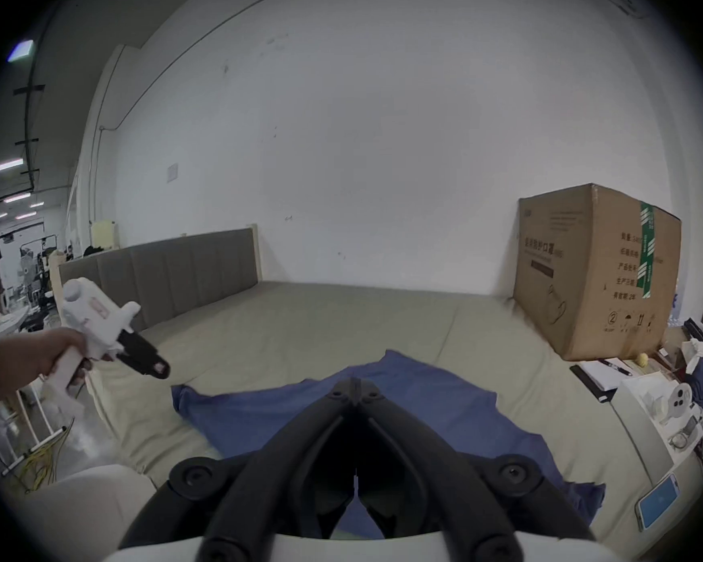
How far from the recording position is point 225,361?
0.539 metres

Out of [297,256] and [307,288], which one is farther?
[297,256]

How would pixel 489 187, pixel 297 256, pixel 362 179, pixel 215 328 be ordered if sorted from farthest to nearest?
1. pixel 297 256
2. pixel 362 179
3. pixel 489 187
4. pixel 215 328

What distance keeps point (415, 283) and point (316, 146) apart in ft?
3.090

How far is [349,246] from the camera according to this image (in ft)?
4.050

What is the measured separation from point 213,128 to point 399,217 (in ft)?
5.339

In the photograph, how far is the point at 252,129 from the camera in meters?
1.247

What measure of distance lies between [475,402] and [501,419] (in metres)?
0.067

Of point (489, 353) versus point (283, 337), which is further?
point (283, 337)

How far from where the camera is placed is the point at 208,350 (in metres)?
0.590

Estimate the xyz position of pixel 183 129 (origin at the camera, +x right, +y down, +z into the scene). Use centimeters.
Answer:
(-157.0, -142.9, 145.0)

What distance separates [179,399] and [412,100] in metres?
1.469

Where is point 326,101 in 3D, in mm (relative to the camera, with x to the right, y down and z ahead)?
(-144, -1034, 1058)

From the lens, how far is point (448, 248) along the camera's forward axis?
1.066 metres

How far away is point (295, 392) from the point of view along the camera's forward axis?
1.439 feet

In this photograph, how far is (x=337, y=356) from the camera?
0.579 metres

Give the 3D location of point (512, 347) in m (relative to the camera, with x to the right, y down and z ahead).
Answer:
(0.478, 0.195, 0.554)

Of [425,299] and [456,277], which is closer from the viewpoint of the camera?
[425,299]

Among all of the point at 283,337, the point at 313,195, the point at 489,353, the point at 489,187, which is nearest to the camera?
the point at 489,353

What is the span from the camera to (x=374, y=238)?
1.179 m

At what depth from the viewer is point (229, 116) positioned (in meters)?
1.275

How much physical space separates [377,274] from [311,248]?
0.413 metres

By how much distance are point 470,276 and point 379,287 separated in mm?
484
